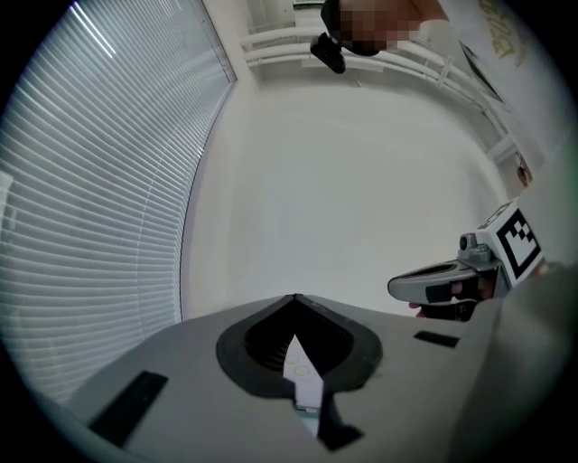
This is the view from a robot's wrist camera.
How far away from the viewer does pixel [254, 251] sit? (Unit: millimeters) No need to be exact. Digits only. 688
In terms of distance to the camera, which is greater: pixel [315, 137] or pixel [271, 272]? pixel [315, 137]
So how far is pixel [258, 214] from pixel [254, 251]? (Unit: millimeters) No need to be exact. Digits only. 201
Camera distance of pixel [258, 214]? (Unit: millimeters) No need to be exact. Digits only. 728
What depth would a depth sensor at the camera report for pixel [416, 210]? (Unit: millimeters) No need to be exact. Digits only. 605
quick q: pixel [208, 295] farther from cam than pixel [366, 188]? no
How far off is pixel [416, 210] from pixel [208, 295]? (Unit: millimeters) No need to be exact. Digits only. 1165
